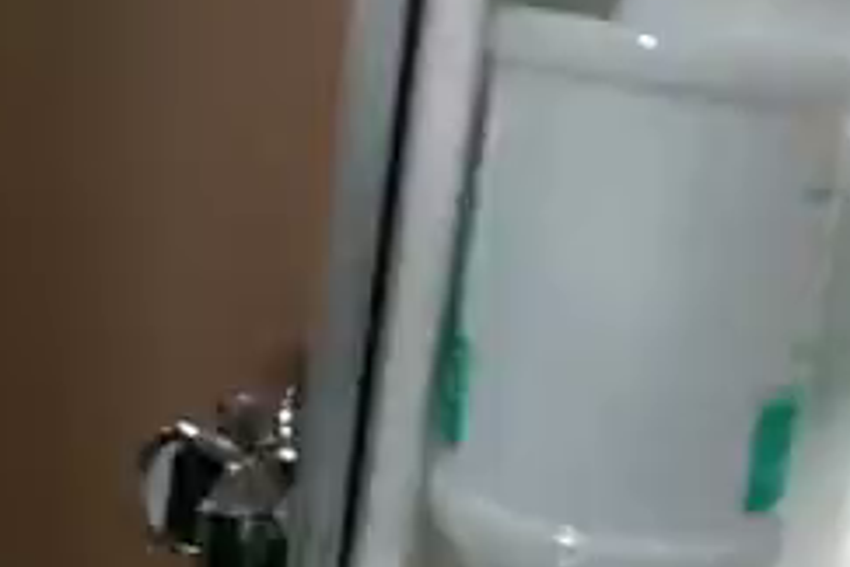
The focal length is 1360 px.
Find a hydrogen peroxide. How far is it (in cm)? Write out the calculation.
Location: (634, 323)
Endpoints: (435, 408), (788, 460)
Size in pixels = √((788 - 435)² + (460 - 408)²) = 357 px
True size ≈ 4.2 cm
Distance from the camera = focal length × true size / size in pixels = 1360 × 4.2 / 357 = 16.0 cm
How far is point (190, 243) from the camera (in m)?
0.269
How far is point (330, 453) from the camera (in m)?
0.156
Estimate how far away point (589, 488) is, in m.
0.153
